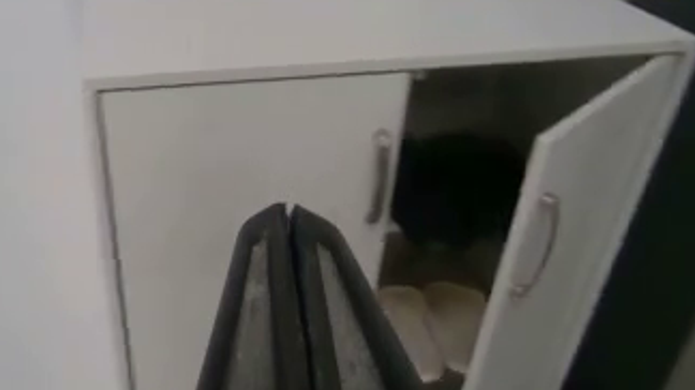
Which of these two is further from the camera: the black slippers at pixel (460, 185), the white cabinet at pixel (361, 20)?
Looks like the black slippers.

In three-dimensional space, how far apart are the pale slippers at pixel (434, 320) and the black slippers at pixel (460, 185) in millimetres?
205 mm

How far is the pale slippers at pixel (434, 320) from where the picture was taken in millimetres?
Approximately 961 mm.

The point at (161, 65) is how far from the camera in millimetres?
Depth: 560 mm.

Guess how far the point at (179, 131) is from the lens. Use millimetres.
It's 575 mm away.

Estimate the camera's range to the point at (389, 3). Use millimetres.
Somewhere near 740 mm.

please estimate depth for the point at (475, 204)
Use millimetres.
840 mm, roughly.

Looking at this photo, is the point at (601, 76) farther from the camera than the point at (258, 50)?
Yes

